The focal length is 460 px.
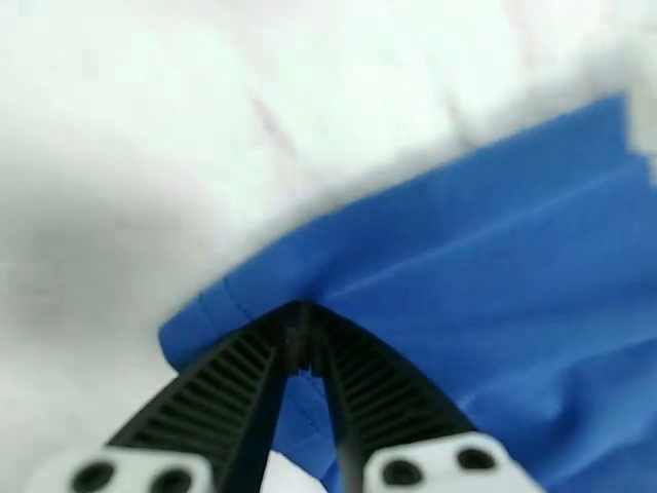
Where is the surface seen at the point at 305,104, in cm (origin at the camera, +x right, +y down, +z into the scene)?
(-0.5, -3.4, 11.0)

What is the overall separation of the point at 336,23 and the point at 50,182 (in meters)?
0.077

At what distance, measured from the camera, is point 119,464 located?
73mm

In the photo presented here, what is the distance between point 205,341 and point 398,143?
0.251ft

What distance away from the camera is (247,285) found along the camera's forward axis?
0.126 m

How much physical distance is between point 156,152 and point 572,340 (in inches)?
5.23

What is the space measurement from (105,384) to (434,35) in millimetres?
135

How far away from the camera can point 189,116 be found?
10.8 centimetres

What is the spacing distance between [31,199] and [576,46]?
0.447ft

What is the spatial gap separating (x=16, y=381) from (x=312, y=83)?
0.122m

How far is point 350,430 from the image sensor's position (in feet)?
0.286

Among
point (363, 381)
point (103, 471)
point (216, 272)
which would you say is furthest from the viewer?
point (216, 272)

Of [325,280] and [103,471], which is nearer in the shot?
[103,471]

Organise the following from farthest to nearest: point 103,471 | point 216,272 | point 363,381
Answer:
point 216,272
point 363,381
point 103,471

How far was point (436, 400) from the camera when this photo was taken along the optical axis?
0.301 ft

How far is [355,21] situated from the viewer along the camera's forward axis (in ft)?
0.337

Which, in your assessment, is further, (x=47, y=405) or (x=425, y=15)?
(x=47, y=405)

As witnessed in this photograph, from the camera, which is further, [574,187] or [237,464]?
[574,187]

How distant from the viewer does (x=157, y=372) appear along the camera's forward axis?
0.471 feet

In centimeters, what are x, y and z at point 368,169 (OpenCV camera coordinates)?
(1.0, -2.0, 12.0)

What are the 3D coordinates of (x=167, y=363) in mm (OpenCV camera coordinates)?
(-48, 35, 140)

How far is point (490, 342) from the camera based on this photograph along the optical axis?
144 mm

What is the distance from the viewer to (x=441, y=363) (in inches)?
5.76
